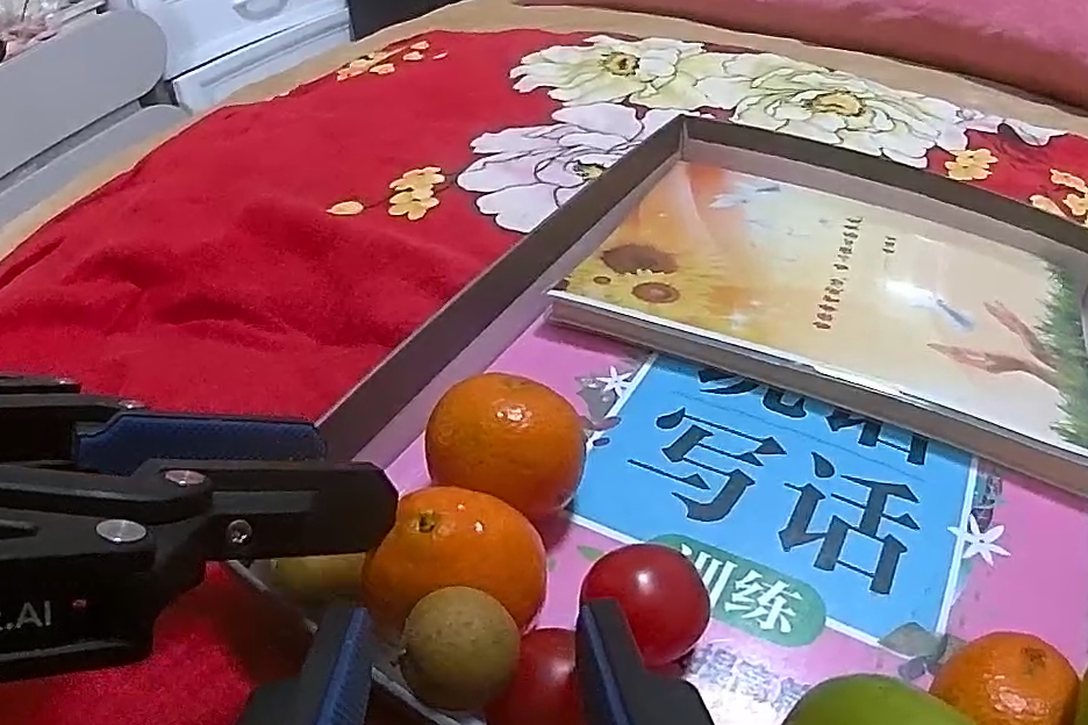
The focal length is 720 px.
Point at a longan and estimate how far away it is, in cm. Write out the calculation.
Pixel: (458, 646)
Endpoints: (449, 712), (468, 588)
Size in pixels = sqrt((468 - 449)**2 + (712 - 588)**2) = 125 px
Physical size ~ 2.3 cm
Distance from the camera = focal length * physical size / size in pixels = 720 * 2.3 / 125 = 13.2 cm
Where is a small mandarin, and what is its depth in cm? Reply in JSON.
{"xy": [1004, 710], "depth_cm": 10.3}
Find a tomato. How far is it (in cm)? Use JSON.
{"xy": [545, 704], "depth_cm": 12.8}
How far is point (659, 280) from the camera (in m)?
0.247
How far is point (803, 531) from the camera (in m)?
0.173
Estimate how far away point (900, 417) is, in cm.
19.3
